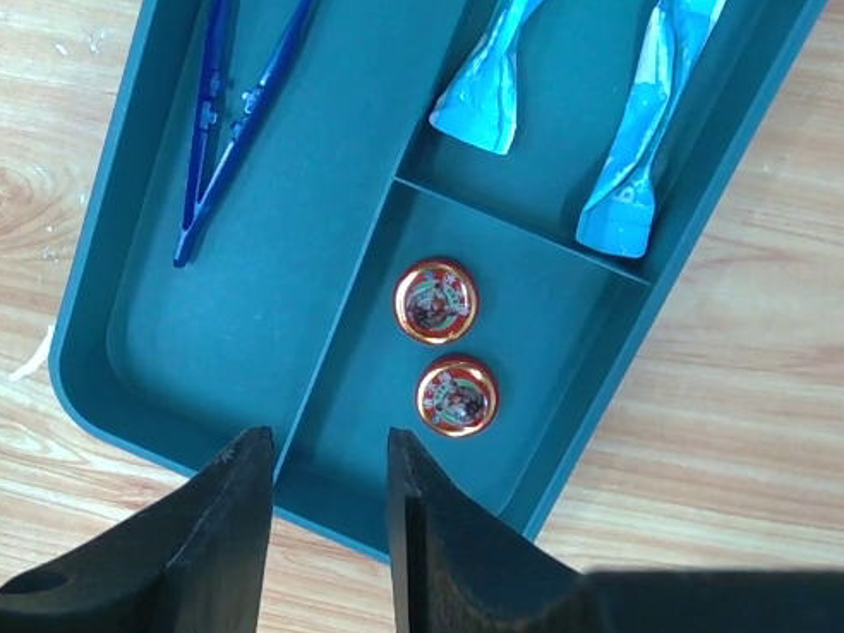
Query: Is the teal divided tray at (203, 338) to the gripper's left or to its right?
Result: Pretty sure it's left.
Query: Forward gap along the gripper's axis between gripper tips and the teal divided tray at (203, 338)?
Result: 7.9 cm.
